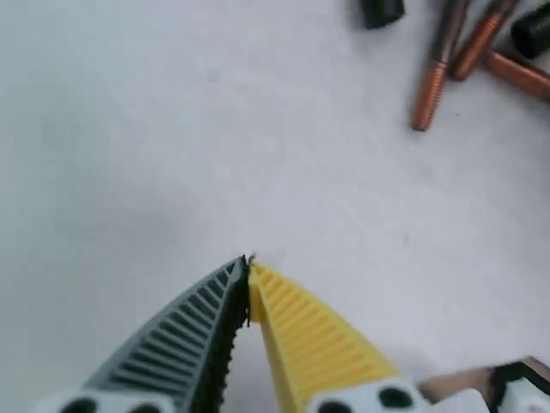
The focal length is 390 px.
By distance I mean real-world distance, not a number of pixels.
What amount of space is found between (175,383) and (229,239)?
0.14 metres

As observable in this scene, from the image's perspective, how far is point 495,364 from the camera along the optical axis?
0.19 meters

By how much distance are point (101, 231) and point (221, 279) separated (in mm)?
155

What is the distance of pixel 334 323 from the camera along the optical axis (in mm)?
99

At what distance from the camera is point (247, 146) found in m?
0.21

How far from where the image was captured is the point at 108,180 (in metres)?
0.24

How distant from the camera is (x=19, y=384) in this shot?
286mm

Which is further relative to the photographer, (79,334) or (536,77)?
(79,334)

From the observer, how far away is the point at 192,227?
226 mm

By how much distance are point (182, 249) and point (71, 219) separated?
81 millimetres

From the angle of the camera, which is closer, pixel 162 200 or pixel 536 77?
pixel 536 77

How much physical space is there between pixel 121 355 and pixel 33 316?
0.769ft

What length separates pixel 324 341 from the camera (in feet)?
0.31

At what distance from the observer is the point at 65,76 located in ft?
0.79

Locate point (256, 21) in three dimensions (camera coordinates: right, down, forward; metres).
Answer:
(-0.010, -0.097, 0.202)

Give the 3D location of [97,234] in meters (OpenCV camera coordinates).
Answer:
(-0.114, 0.017, 0.247)

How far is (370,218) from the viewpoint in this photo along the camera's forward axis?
19.8 centimetres

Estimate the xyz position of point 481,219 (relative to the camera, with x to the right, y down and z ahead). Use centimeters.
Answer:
(9.7, 0.5, 18.5)

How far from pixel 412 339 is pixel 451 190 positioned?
3.11 inches

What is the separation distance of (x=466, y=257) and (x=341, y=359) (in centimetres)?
12.8

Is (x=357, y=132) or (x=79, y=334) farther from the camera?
(x=79, y=334)
